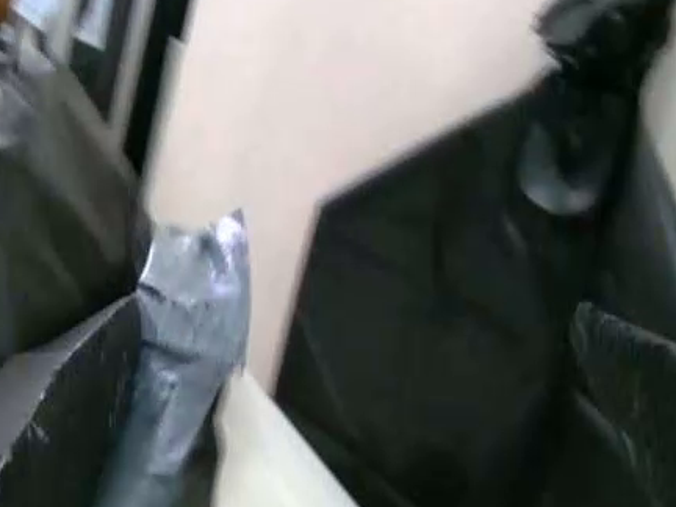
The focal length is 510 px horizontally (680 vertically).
Q1. Estimate the real-world distance between point column 451, row 401 and point column 496, row 232. (Unit: cm) Format: JSON
A1. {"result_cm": 9.3}

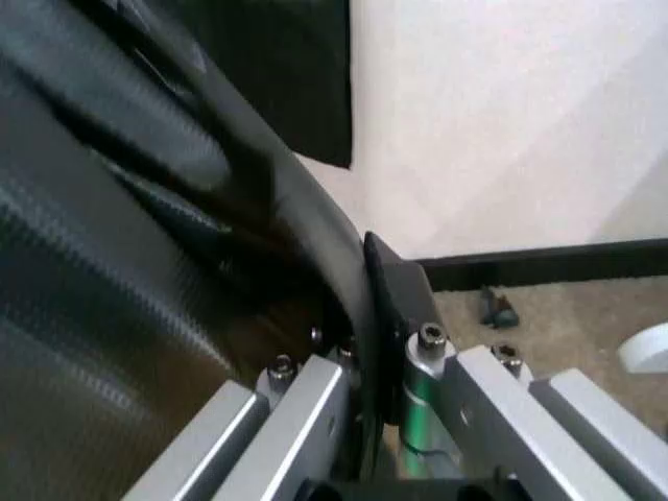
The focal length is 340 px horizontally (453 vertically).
Q2. Estimate the real-world distance between point column 430, row 76 and point column 485, row 61. (Unit: cm) Format: JSON
A2. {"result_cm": 5.1}

